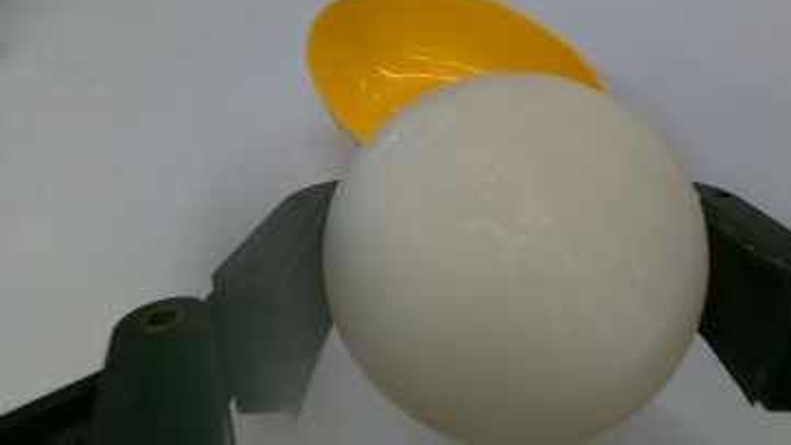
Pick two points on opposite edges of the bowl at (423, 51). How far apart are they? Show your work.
True size ≈ 8.7 cm
Opposite edges: (312, 75), (541, 25)
Size in pixels = √((541 − 312)² + (75 − 25)²) = 234 px
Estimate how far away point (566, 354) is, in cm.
6.6
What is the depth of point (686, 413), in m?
0.158
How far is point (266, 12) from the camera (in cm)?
27.8
